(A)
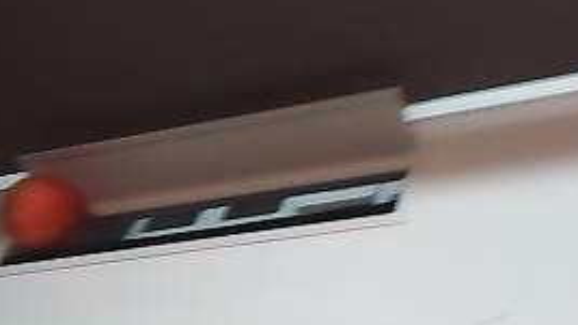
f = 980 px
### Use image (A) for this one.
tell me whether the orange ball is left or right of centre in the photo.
Left.

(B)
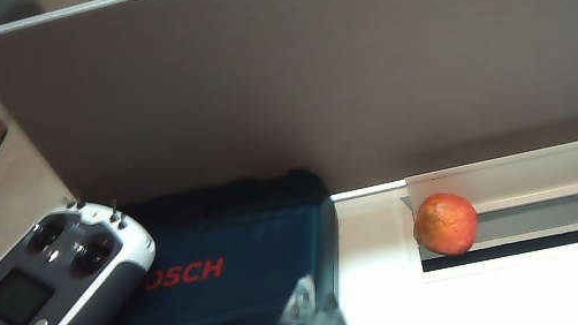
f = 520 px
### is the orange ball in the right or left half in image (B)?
Right.

